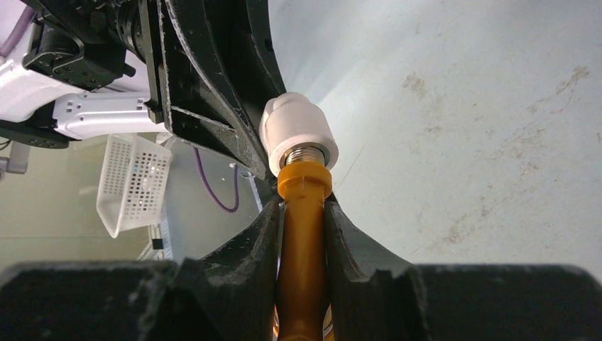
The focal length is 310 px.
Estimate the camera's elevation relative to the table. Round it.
32 cm

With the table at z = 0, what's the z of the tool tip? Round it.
22 cm

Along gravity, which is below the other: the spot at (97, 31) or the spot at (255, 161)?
The spot at (255, 161)

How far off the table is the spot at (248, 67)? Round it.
21 cm

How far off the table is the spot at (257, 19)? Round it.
22 cm

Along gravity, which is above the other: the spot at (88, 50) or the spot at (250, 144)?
The spot at (88, 50)

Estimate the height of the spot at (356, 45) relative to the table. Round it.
0 cm

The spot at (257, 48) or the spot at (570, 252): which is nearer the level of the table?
The spot at (570, 252)

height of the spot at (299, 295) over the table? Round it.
24 cm

